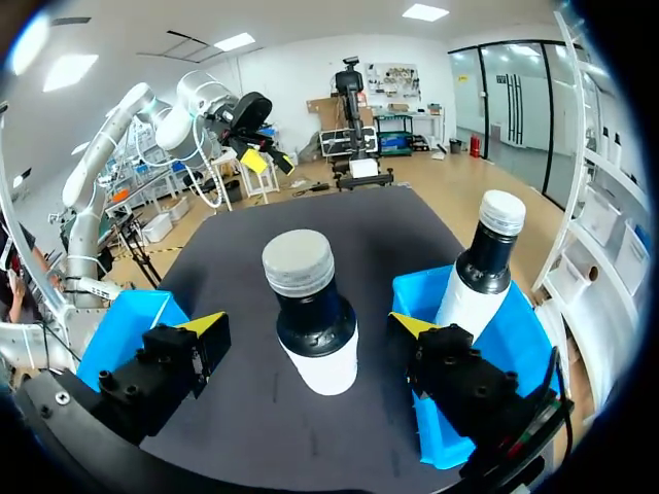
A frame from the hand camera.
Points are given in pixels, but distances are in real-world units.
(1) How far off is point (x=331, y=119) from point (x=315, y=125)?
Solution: About 0.37 metres
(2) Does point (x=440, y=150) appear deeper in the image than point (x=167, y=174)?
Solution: Yep
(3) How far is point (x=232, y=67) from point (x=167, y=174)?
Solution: About 2.40 metres
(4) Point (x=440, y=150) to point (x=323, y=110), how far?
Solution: About 2.27 metres
